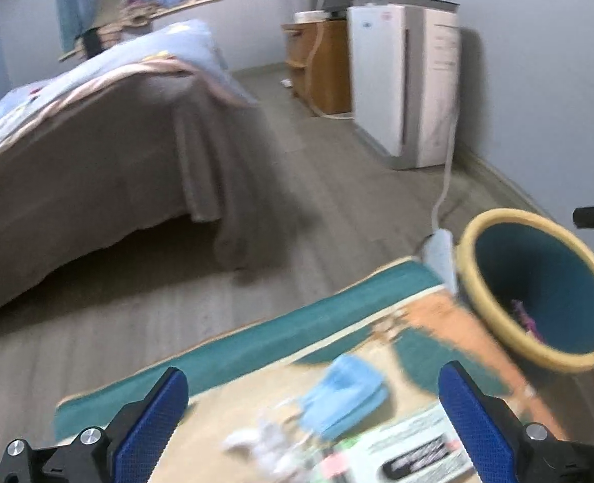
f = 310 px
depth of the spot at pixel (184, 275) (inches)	29
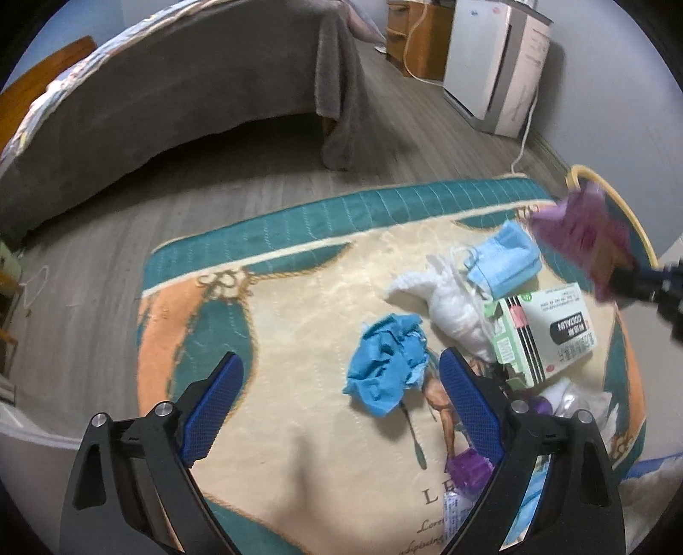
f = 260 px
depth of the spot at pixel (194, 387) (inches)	3
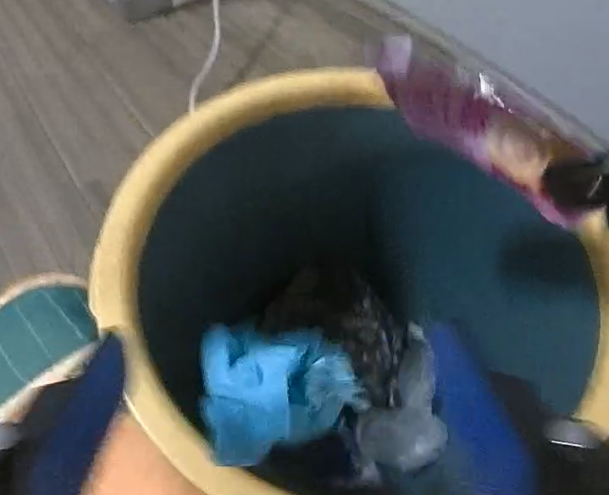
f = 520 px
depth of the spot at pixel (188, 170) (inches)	10
